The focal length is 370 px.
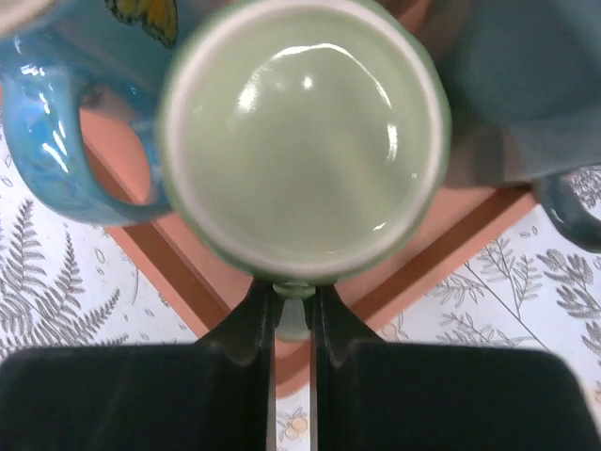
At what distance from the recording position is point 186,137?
9.5cm

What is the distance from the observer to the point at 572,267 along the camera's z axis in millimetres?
202

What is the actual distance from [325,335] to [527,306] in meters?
0.18

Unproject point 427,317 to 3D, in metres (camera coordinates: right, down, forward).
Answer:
(0.072, 0.053, 0.209)

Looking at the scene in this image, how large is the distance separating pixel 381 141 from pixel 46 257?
211mm

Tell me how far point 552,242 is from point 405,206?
5.89 inches

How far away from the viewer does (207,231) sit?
0.323ft

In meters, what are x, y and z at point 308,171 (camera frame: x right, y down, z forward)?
(0.002, -0.014, 0.098)

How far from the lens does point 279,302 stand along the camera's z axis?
0.11m

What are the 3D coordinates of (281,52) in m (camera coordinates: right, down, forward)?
(-0.005, -0.044, 0.093)

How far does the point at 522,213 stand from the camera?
16.4 cm

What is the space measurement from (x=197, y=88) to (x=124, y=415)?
3.20 inches

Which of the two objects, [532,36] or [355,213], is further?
[355,213]

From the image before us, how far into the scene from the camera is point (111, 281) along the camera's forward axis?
21.5cm

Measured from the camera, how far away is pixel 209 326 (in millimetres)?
179

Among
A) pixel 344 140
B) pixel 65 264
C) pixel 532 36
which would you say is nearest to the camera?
pixel 532 36

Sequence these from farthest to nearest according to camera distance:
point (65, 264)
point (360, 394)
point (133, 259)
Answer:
point (65, 264) → point (133, 259) → point (360, 394)

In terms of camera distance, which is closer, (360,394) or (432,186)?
(360,394)

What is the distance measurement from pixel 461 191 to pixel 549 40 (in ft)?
0.38

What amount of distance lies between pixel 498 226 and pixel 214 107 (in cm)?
13.5

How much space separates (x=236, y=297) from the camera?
0.20 metres

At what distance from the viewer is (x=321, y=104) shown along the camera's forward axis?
0.314ft

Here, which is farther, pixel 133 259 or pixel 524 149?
pixel 133 259
